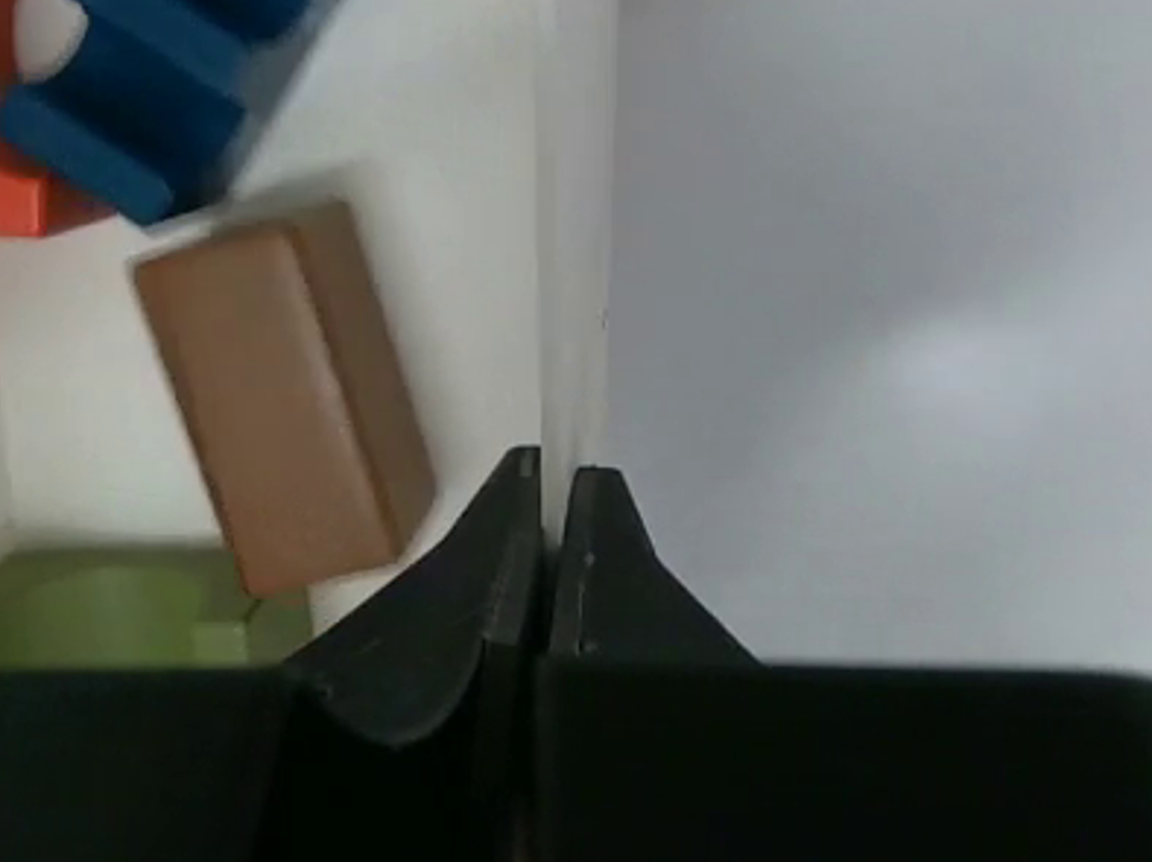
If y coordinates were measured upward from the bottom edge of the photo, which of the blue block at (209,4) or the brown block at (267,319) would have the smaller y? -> the brown block
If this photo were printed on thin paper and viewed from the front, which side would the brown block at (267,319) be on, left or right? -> left
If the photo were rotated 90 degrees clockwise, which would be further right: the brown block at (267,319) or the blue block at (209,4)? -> the blue block
